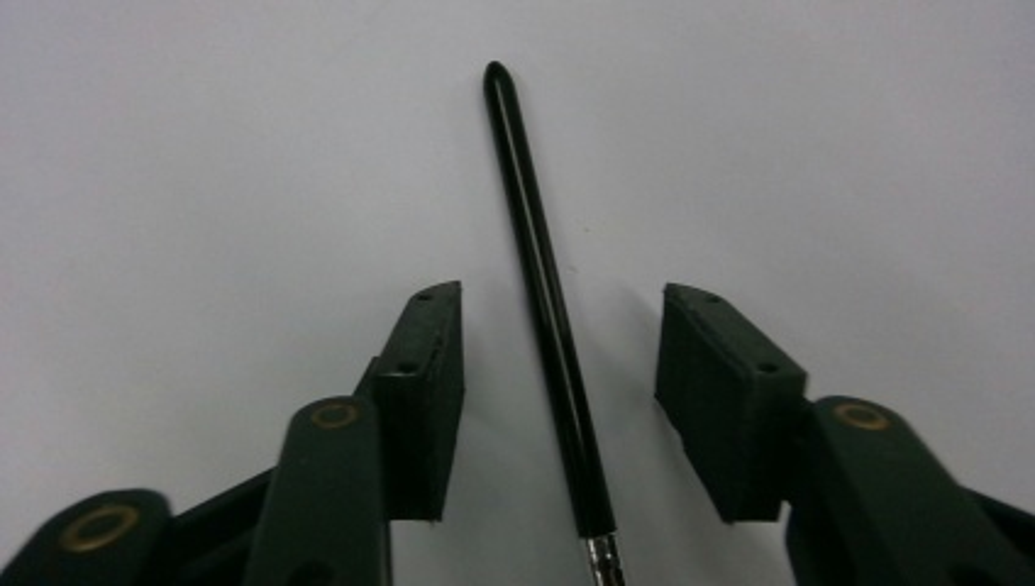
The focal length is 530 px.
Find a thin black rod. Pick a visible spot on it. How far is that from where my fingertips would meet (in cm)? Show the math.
Where the fingertips would meet: at (558, 323), depth: about 11.2 cm
Thin black rod: at (579, 455), depth: about 10.4 cm
Ahead = object depth - fingertip depth = 10.4 - 11.2 = -0.8 cm
Right of the fingertips: about 0.4 cm
Down from the fingertips: about 2.5 cm
Straight-line distance = sqrt(ahead^2 + right^2 + down^2) = sqrt((-0.8)^2 + 0.4^2 + 2.5^2) = 2.7 cm
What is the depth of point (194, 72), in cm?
12.3
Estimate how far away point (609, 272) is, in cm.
11.6
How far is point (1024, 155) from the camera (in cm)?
12.6
